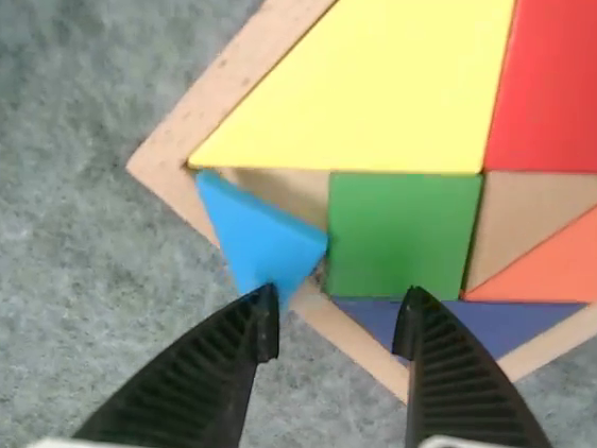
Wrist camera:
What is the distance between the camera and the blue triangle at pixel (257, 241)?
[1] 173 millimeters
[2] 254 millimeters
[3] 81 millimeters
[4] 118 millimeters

[4] 118 millimeters

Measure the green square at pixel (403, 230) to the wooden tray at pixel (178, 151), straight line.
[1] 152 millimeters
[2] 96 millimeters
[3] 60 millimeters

[3] 60 millimeters

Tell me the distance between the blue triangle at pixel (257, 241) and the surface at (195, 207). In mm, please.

21 millimeters

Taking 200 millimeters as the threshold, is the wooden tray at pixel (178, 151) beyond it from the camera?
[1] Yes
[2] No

[2] No

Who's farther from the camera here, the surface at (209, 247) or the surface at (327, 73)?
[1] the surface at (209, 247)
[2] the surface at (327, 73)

[1] the surface at (209, 247)

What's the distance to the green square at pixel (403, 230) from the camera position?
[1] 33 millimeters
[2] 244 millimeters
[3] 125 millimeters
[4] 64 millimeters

[3] 125 millimeters

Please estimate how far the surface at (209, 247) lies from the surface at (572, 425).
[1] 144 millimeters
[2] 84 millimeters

[1] 144 millimeters

